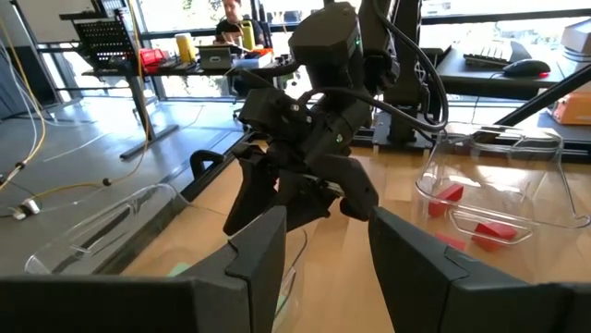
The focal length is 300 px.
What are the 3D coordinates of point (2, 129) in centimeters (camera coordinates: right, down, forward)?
(-352.7, -46.7, 352.7)

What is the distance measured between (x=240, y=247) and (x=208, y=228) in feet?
1.47

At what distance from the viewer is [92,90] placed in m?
3.91

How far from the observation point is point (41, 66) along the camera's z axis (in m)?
3.70

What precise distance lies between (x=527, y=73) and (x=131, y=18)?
2.40m

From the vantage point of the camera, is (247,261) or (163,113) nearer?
(247,261)

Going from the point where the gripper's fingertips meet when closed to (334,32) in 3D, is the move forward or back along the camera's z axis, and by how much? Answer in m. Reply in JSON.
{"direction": "forward", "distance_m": 0.115}

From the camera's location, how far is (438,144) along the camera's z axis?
0.62m

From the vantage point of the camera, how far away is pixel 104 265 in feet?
1.33

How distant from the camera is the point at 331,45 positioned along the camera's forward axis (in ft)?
0.72

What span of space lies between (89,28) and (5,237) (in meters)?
1.50

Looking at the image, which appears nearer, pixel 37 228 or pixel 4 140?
pixel 37 228

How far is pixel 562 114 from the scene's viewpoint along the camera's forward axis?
2501mm

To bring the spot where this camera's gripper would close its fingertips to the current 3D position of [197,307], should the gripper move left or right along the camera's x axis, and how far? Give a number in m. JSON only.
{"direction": "left", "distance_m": 0.023}

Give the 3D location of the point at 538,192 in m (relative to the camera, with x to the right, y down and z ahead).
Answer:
(0.422, 0.041, 0.518)

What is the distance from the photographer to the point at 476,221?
42.4cm

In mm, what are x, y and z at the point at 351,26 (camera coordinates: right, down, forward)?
(40, -107, 223)

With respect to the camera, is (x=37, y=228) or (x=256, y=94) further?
(x=37, y=228)

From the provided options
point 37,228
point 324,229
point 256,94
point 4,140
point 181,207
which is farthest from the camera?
point 4,140

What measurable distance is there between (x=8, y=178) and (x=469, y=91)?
3375mm

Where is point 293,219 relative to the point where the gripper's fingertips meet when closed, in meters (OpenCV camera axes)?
(-0.015, 0.027, 0.162)

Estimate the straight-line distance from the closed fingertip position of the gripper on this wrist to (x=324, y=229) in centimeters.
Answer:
37.6

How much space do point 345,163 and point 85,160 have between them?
3261 mm

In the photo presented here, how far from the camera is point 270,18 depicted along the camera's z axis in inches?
126.89

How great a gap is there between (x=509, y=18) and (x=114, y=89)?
14.718ft

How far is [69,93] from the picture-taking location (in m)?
3.96

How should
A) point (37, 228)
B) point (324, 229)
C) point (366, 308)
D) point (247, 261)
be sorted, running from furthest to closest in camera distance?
1. point (37, 228)
2. point (324, 229)
3. point (366, 308)
4. point (247, 261)
